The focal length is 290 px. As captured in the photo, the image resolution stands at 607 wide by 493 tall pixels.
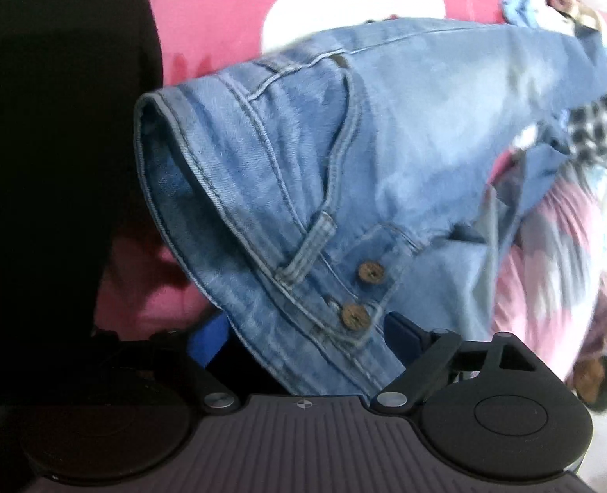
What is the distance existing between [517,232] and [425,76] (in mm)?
451

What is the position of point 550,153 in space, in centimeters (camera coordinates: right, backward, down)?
(50.1, -40.9, -18.8)

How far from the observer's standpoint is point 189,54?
105 mm

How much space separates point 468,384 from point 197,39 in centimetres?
16.5

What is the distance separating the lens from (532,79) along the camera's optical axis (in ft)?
0.86

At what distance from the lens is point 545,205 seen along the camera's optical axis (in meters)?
0.44

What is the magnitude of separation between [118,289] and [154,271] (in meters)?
0.02

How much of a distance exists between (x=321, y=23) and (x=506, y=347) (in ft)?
0.59

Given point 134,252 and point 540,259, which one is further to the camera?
point 540,259

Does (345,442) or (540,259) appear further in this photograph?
(540,259)

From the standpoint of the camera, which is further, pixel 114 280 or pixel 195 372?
pixel 114 280

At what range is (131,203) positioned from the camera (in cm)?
12.5

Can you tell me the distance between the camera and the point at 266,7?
0.11m

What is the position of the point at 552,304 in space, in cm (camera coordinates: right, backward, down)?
(42.9, -35.9, 10.1)

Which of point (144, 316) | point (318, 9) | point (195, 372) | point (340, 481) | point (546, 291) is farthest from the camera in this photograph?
point (546, 291)

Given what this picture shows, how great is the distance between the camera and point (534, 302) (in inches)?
15.04

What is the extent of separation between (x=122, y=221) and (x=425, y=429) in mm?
148

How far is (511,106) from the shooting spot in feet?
0.92

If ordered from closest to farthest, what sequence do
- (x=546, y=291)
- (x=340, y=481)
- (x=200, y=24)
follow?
(x=340, y=481) → (x=200, y=24) → (x=546, y=291)

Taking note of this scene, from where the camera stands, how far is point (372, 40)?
5.90 inches

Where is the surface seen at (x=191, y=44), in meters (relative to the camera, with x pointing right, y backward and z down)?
(-0.052, -0.103, -0.092)

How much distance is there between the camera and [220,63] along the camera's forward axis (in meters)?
0.12
